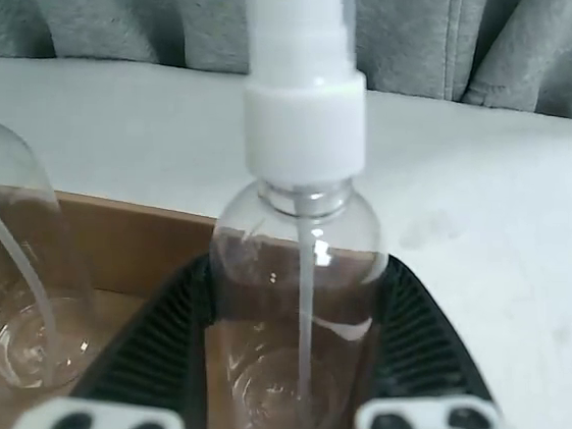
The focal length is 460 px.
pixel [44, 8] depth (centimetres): 29
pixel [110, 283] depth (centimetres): 19
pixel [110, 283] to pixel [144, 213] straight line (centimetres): 5
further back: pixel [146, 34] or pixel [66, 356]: pixel [146, 34]
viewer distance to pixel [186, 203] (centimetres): 24
